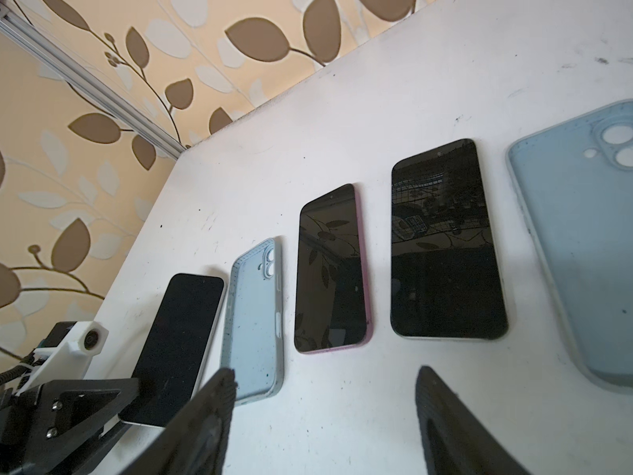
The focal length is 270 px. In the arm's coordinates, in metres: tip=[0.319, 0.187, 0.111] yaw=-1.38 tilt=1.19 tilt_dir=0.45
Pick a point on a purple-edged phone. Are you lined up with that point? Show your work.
Purple-edged phone: at (333, 325)
Spot straight below the gripper: (412, 409)
Gap right in the image ≈ -0.049 m
Gap up in the image ≈ 0.055 m
Image right, in the arm's axes = (cos(yaw), sin(yaw)) = (cos(-1.38), sin(-1.38)) = (0.190, -0.982)
Image up, in the arm's axes = (-sin(yaw), cos(yaw)) = (0.982, 0.190)
Move = gap right * image right + gap up * image up = -0.049 * (0.190, -0.982) + 0.055 * (0.982, 0.190) = (0.045, 0.059) m
Target = tip + move = (0.319, 0.187) + (0.045, 0.059) = (0.364, 0.246) m
Length of the move = sqrt(0.045^2 + 0.059^2) = 0.074 m
Lined up (within 0.02 m)? 0.074 >= 0.02, so no
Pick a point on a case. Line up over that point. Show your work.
Case: at (252, 342)
Spot straight below the gripper: (412, 409)
Gap right in the image ≈ -0.148 m
Gap up in the image ≈ 0.061 m
Image right, in the arm's axes = (cos(yaw), sin(yaw)) = (cos(-1.38), sin(-1.38)) = (0.190, -0.982)
Image up, in the arm's axes = (-sin(yaw), cos(yaw)) = (0.982, 0.190)
Move = gap right * image right + gap up * image up = -0.148 * (0.190, -0.982) + 0.061 * (0.982, 0.190) = (0.032, 0.157) m
Target = tip + move = (0.319, 0.187) + (0.032, 0.157) = (0.351, 0.344) m
Length of the move = sqrt(0.032^2 + 0.157^2) = 0.160 m
Lined up already (within 0.02 m)? 0.160 >= 0.02, so no
